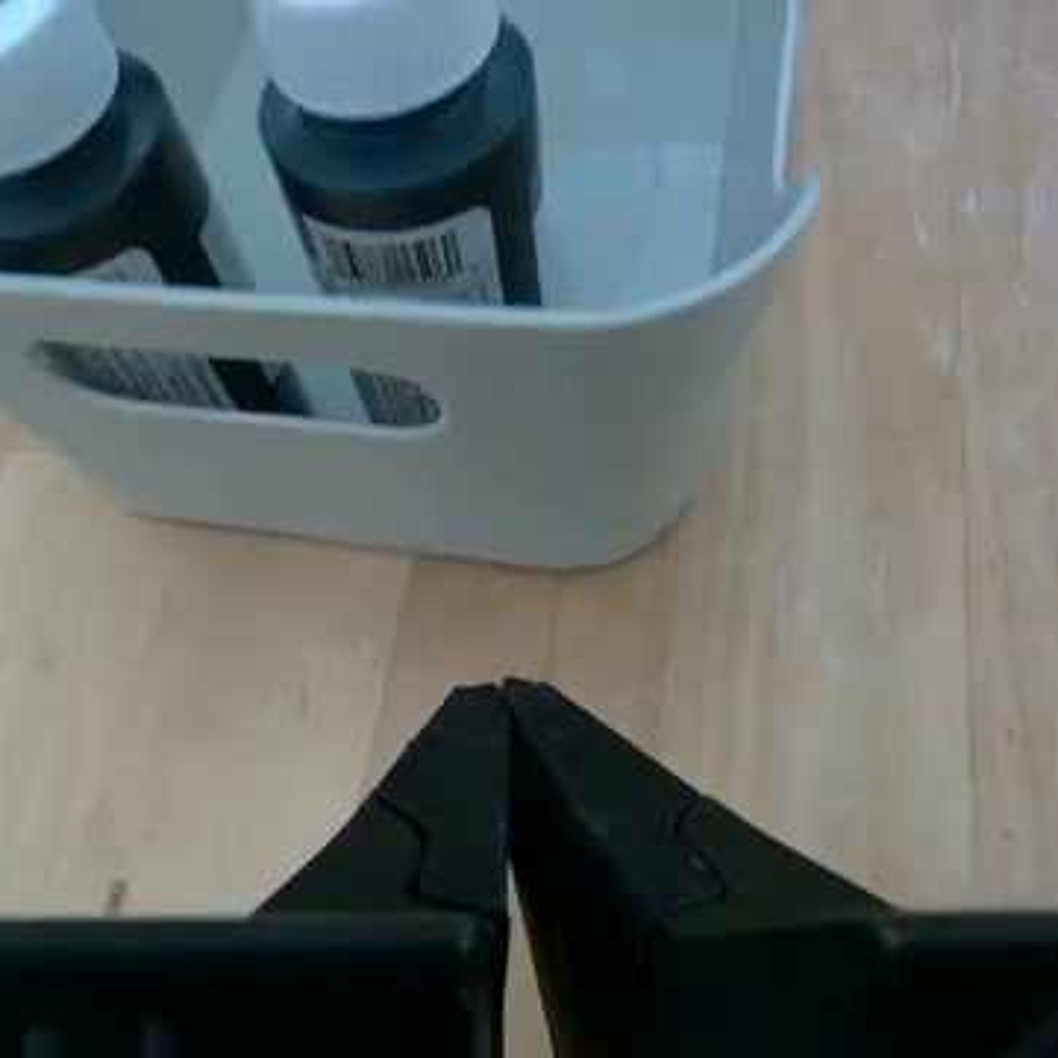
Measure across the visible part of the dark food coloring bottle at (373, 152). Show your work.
True size ≈ 3.3 cm
Edges: (268, 152), (539, 152)
Size in the image = 539 − 268 = 271 px
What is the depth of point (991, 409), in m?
0.170
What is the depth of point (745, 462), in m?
0.174
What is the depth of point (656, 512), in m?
0.150
